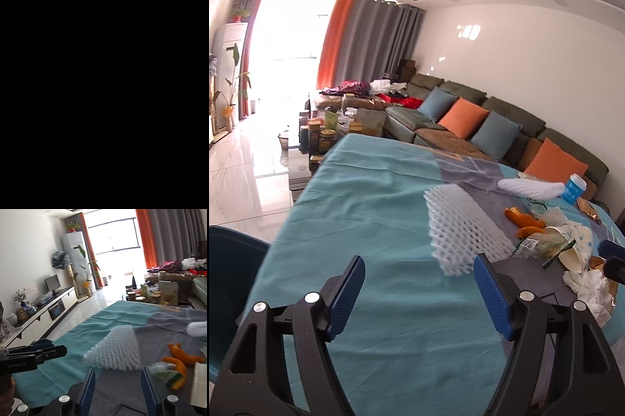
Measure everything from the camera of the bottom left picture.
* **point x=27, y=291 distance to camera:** 7.3 ft
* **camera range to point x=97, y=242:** 12.8 ft
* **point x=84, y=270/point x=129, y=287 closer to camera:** Point x=129, y=287
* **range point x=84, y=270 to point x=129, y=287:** 7.4 ft
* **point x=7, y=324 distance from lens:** 5.3 ft
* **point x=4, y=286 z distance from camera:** 5.8 ft
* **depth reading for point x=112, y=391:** 0.6 ft
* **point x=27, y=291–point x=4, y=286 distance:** 1.6 ft
